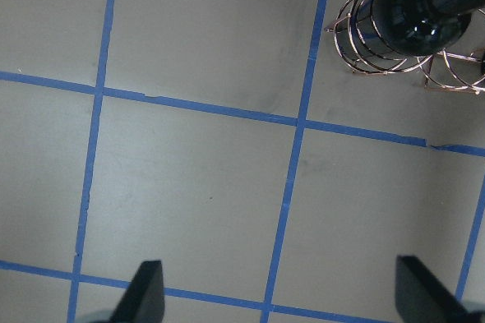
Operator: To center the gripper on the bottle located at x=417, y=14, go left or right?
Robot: right
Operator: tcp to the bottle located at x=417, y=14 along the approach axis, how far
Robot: about 124 millimeters
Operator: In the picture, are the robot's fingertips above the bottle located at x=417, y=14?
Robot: no
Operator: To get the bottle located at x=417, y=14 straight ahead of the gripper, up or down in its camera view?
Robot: up
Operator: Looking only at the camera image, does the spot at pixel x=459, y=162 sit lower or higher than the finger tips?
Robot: higher
